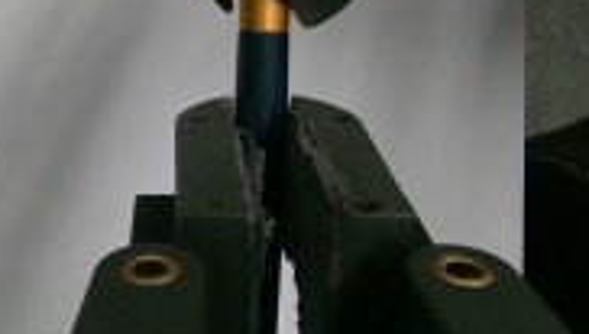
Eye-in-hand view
1. Between the surface at [50, 79] and the surface at [140, 154], how far is it? Answer in a sentence.
The straight-line distance between the surface at [140, 154] and the surface at [50, 79] is 4.9 cm.
2. In this image, is the surface at [140, 154] over 10 cm away from the camera? Yes or no?
yes
3. Looking at this photo, what's the depth of the surface at [88, 267]? Answer in a sentence.
From the lens, the surface at [88, 267] is about 23.4 cm away.
4. Need depth of the surface at [276, 128] from the camera. Answer in a sentence.
Along the camera's viewing axis, the surface at [276, 128] is 9.7 cm out.
5. How far is the surface at [88, 267] from the surface at [577, 66]? Answer in a sentence.
The distance separating the surface at [88, 267] and the surface at [577, 66] is roughly 108.8 cm.
6. Which of these is closer to the viewer: the surface at [386, 53] or the surface at [50, 79]? Answer in a sentence.
Looking at the surface at [386, 53] and the surface at [50, 79], what sits nearer the lens is the surface at [50, 79].
7. Depth-wise, which is further back, the surface at [577, 66] or the surface at [373, 37]? Answer in a sentence.
Of the surface at [577, 66] and the surface at [373, 37], the more remote from the camera is the surface at [577, 66].
